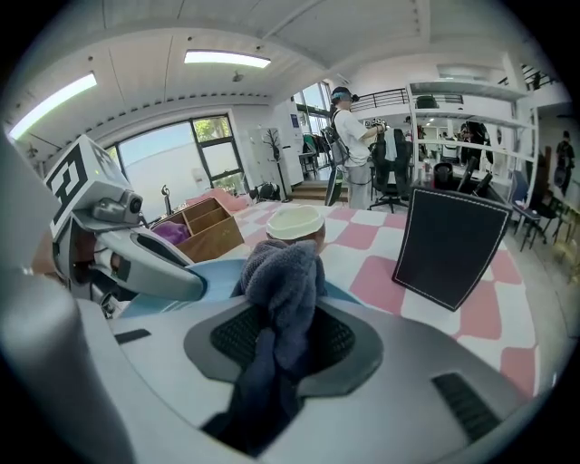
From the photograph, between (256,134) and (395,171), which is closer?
(395,171)

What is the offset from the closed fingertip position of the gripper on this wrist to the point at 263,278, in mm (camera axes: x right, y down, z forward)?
(-9, -20, -21)

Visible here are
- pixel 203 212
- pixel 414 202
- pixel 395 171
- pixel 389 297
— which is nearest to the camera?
pixel 414 202

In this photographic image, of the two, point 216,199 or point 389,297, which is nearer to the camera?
point 389,297

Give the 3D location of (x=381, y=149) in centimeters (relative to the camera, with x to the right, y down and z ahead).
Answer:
(107.6, -91.0, 127.4)

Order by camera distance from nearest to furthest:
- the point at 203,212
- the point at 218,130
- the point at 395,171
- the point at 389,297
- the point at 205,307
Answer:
the point at 205,307
the point at 389,297
the point at 203,212
the point at 395,171
the point at 218,130

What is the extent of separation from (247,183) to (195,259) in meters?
3.42

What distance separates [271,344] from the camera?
83 mm

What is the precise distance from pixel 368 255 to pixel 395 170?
5.819 feet

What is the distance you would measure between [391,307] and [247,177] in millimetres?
3598

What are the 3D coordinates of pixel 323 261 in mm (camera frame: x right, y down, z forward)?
(57, 51, 207)

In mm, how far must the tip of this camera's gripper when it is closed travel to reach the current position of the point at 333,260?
124

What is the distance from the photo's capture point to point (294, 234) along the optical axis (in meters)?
0.18

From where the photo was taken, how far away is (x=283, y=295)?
3.25 inches

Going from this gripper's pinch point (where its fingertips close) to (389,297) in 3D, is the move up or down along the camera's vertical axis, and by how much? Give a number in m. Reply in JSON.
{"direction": "down", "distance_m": 0.026}

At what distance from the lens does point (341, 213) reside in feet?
1.12

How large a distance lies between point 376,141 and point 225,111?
10.888ft

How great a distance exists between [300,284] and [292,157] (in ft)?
12.96

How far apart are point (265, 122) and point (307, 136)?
1.61 metres

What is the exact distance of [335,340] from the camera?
0.223 ft

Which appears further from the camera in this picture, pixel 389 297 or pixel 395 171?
pixel 395 171

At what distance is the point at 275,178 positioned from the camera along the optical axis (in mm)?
3176

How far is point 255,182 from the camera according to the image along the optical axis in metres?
3.16

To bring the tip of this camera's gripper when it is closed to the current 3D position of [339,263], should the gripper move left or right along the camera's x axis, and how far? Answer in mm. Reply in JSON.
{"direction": "right", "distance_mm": 85}

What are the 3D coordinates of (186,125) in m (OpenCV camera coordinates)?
(-2.229, -2.269, 2.159)

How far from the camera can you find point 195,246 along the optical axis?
252 millimetres

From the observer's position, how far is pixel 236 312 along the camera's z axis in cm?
7.3
